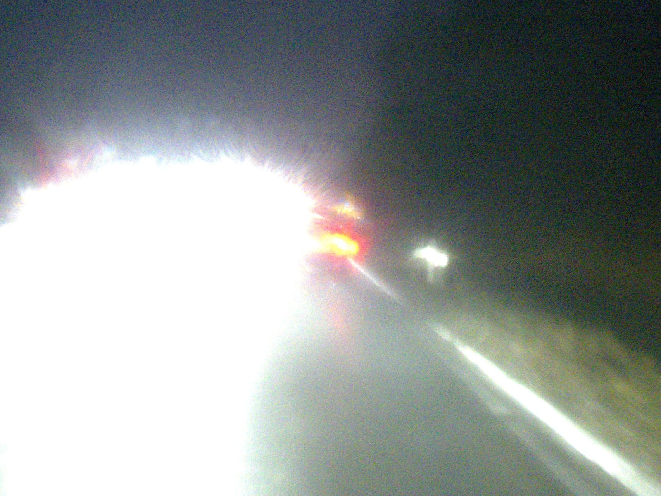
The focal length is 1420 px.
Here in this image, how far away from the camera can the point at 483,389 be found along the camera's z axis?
1219cm

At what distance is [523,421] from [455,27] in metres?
44.2

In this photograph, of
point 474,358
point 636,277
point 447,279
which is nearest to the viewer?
point 474,358

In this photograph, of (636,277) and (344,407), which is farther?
(636,277)

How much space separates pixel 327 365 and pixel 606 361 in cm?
318

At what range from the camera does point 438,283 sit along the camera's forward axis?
2694 cm

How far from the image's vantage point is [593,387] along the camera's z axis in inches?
404

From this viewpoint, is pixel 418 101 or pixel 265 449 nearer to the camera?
pixel 265 449

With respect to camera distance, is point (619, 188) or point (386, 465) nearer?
point (386, 465)

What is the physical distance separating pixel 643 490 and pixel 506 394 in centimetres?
362

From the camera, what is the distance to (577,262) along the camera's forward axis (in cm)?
3516

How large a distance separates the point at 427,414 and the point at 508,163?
147 feet

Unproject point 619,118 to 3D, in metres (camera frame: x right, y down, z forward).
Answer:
(7.52, -3.35, 36.92)

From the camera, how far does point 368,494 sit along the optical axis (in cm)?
756

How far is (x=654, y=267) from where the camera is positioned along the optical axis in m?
27.4

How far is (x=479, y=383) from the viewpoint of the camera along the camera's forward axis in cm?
1290

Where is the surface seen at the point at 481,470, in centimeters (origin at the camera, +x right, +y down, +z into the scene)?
(91, 133, 853)

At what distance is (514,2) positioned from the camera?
1444 inches

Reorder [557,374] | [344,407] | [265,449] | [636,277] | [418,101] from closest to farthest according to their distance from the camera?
[265,449] → [344,407] → [557,374] → [636,277] → [418,101]

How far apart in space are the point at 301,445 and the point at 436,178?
59312 mm

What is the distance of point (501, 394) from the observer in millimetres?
12141

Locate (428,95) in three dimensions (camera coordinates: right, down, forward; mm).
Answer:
(4020, -6208, 58175)

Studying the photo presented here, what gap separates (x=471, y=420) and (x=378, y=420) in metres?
0.69
